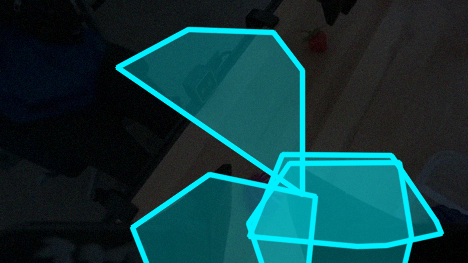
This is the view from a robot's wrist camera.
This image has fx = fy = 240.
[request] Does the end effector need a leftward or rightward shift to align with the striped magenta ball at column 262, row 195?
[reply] right
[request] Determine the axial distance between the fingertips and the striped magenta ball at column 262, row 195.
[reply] about 5.8 inches
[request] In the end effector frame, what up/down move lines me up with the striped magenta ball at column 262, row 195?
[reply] 4.6 inches down
